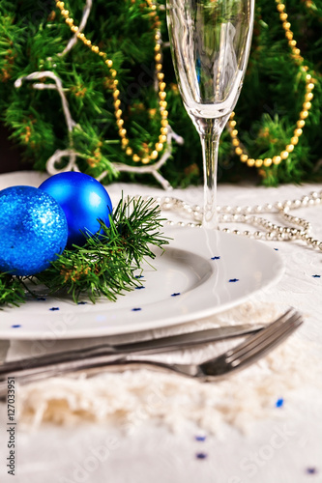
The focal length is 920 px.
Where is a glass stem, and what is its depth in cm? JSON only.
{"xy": [210, 168], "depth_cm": 69.0}
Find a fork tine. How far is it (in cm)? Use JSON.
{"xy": [266, 343], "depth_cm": 48.5}
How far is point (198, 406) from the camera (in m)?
0.454
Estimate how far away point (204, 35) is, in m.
0.637
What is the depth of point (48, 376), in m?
0.456
